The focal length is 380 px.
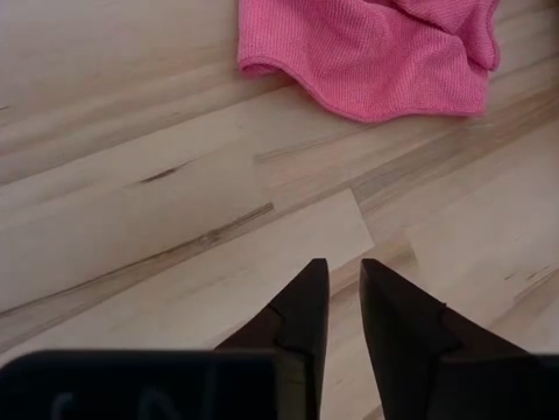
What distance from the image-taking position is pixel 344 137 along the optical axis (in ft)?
0.78

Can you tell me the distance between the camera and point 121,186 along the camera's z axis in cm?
19.9

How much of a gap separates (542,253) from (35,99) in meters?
0.35

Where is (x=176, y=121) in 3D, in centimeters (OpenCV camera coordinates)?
(-5.5, -4.7, 20.8)

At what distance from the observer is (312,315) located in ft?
0.23

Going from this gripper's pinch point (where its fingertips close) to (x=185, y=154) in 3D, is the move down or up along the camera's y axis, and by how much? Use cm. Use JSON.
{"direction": "up", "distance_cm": 5.0}

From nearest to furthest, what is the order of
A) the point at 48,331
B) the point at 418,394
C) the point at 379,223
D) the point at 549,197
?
the point at 418,394
the point at 48,331
the point at 379,223
the point at 549,197

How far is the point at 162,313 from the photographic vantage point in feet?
0.66

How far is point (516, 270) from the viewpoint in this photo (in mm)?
274

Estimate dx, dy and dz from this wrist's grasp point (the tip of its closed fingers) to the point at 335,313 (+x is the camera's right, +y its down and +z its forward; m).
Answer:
(0.016, 0.043, 0.121)

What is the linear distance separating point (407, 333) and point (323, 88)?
18.6 centimetres

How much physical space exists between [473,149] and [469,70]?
0.06 metres

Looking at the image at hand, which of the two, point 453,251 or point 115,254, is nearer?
point 115,254

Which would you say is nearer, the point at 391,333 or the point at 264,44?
the point at 391,333

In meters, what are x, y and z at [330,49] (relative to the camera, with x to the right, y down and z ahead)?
(0.030, -0.095, 0.223)

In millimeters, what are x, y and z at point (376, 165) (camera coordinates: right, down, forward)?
(64, -29, 243)

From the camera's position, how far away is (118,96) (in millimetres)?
200

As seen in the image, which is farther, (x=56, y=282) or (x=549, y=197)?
(x=549, y=197)

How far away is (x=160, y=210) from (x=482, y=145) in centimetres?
22.9

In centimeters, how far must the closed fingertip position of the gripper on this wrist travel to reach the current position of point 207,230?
11.7

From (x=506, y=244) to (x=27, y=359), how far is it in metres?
0.31

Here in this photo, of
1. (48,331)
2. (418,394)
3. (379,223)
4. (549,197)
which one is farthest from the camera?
(549,197)

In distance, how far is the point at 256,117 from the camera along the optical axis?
221mm

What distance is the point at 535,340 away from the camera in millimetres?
276

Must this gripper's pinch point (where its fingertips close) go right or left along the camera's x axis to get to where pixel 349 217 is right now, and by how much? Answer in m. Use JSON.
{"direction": "right", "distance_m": 0.026}

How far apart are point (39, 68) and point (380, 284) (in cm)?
19.4

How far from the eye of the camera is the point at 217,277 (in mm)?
210
